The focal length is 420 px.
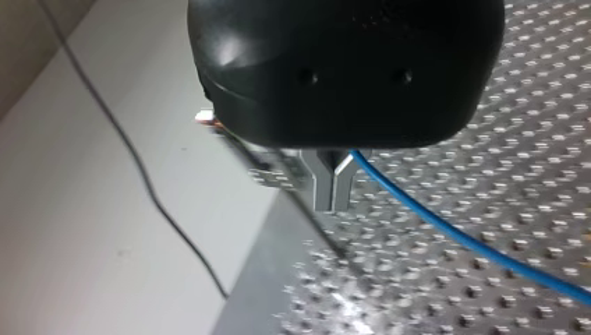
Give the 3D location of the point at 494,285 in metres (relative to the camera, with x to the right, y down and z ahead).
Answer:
(0.126, 0.068, 0.276)

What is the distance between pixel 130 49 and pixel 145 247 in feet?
3.517

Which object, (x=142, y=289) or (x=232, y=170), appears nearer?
(x=142, y=289)

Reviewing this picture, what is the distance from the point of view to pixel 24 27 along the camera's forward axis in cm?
198.3

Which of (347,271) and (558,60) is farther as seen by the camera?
(558,60)

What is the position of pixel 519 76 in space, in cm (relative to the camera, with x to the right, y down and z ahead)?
(17.9, -8.6, 34.8)

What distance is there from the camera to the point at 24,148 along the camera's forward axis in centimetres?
185.1

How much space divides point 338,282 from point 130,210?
125.7cm

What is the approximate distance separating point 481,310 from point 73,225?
59.61 inches

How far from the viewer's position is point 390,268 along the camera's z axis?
11.98 inches

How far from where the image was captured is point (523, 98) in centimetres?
33.6

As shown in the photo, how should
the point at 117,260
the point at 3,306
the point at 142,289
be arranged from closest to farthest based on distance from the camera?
1. the point at 142,289
2. the point at 117,260
3. the point at 3,306

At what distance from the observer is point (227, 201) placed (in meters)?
1.288

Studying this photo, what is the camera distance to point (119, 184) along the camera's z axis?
1.506m

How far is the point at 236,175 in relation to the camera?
1334 millimetres

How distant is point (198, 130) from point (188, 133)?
0.040 meters

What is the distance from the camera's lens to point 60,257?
142.3 centimetres
